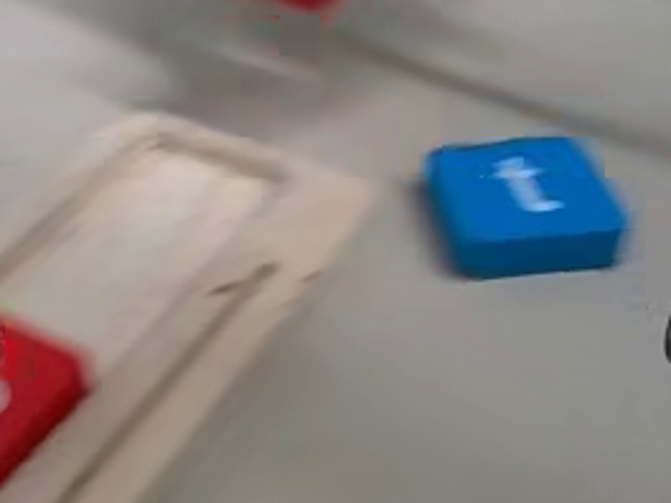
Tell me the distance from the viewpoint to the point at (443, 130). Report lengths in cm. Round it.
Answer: 22 cm
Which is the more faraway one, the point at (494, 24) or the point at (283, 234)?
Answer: The point at (494, 24)
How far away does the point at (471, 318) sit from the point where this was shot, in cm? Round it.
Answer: 18 cm
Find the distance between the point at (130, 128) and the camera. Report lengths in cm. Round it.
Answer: 21 cm
